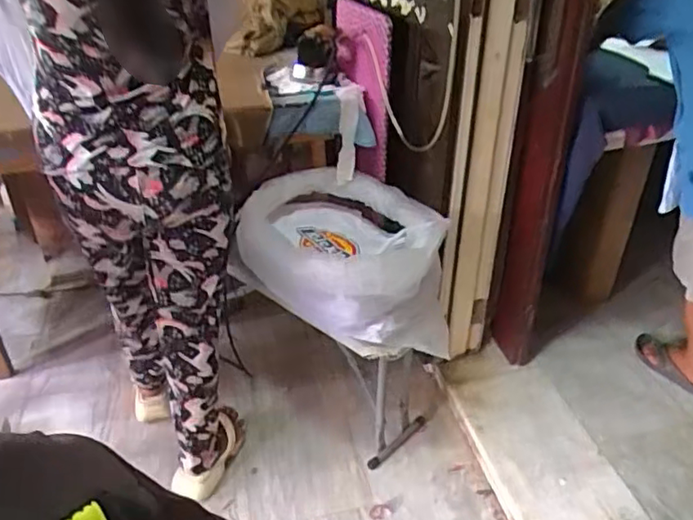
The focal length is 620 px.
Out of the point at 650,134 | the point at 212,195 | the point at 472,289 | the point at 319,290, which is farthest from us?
the point at 472,289

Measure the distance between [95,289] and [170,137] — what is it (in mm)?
1256

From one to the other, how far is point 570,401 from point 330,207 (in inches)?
33.71

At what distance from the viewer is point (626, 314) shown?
198.8 centimetres

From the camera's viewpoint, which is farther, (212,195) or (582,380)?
(582,380)

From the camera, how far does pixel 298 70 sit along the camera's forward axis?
1598mm

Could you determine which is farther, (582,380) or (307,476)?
(582,380)

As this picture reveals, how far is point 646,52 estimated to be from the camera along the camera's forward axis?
5.329ft

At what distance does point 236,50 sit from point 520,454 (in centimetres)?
139.4

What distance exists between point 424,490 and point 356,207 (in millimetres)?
754

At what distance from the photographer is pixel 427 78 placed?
1.82 metres

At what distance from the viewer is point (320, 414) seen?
195.8 centimetres

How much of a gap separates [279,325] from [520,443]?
0.79 meters

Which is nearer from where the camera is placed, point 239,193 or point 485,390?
point 239,193

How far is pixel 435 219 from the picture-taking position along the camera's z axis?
55.89 inches

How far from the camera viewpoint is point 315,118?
1602 mm

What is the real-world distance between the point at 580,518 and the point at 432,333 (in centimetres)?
55.2

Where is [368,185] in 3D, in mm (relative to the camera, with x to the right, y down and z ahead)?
(59, -196, 1620)

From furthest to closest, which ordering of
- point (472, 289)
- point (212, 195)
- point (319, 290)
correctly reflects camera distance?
1. point (472, 289)
2. point (319, 290)
3. point (212, 195)

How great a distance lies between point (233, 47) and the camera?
6.126 ft

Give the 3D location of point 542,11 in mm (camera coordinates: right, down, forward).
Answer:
(450, -571, 1423)

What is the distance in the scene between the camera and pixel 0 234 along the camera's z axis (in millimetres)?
2294

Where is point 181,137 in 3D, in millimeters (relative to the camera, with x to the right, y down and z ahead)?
(-293, -216, 1095)
